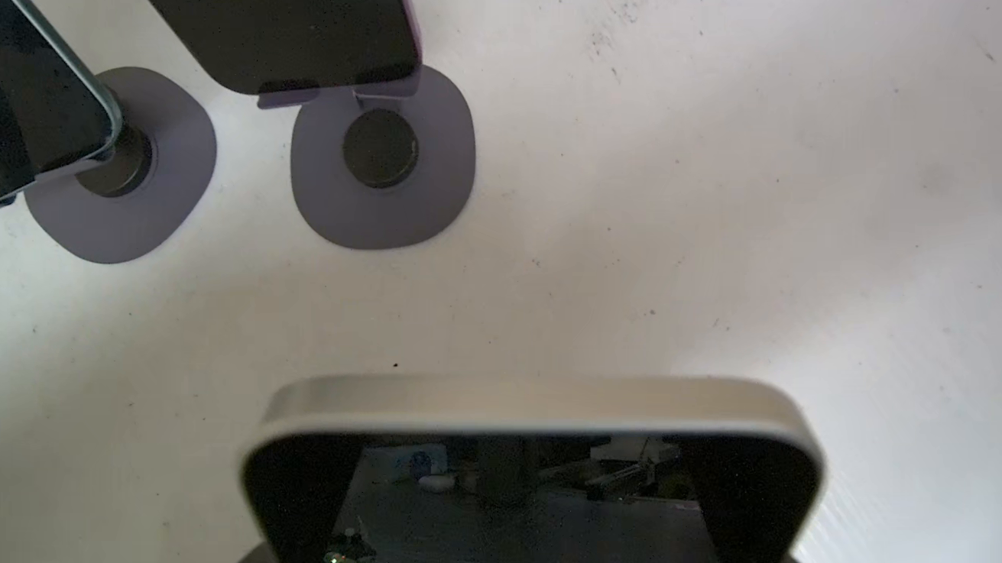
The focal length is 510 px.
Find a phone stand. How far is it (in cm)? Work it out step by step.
Location: (113, 208)
Opposite edges: (74, 253), (181, 88)
Size in the image = sqrt((181 - 74)^2 + (253 - 88)^2) = 197 px
Real size ≈ 8.3 cm
Distance = focal length * real size / size in the image = 510 * 8.3 / 197 = 21.5 cm
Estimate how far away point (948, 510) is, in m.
0.20
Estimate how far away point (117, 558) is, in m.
0.20
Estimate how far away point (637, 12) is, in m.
0.24
